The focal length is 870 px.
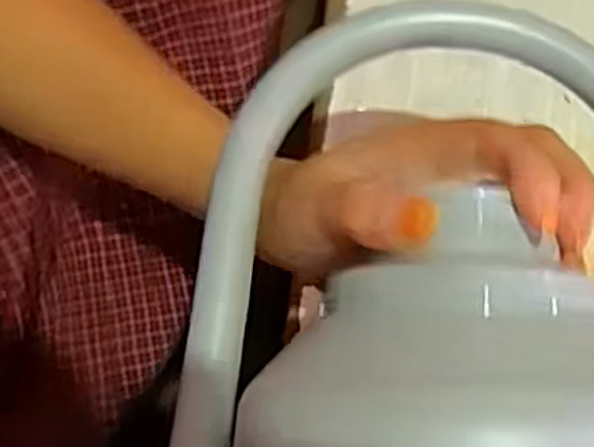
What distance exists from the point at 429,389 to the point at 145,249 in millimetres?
376

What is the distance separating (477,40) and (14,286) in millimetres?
319

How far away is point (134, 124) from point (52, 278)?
21.6 centimetres

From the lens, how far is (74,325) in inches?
23.09

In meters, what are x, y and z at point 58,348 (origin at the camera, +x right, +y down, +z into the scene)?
(-0.156, 0.082, 0.581)

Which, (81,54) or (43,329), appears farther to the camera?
(43,329)

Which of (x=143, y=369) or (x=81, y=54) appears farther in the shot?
(x=143, y=369)

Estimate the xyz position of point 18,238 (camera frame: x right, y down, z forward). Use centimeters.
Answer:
(-16.4, 0.9, 52.4)

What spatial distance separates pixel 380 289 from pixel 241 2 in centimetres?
27.8

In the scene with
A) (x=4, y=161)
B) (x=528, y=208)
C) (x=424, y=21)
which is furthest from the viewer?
(x=4, y=161)

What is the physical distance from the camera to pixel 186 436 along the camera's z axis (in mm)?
299

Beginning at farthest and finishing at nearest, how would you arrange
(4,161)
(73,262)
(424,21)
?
(73,262), (4,161), (424,21)

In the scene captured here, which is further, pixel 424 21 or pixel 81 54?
pixel 81 54

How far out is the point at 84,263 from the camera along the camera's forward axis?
582mm

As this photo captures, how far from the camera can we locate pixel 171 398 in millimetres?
1203

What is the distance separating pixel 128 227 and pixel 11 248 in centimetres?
8.0

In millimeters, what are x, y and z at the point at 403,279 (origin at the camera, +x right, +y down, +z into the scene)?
(34, 18, 275)

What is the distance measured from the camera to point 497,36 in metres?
0.351

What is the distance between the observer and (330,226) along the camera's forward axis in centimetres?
29.8

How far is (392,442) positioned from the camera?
23.1 cm

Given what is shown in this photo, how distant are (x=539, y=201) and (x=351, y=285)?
0.221ft

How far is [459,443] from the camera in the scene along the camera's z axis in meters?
0.226

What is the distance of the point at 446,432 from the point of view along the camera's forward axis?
0.745 feet
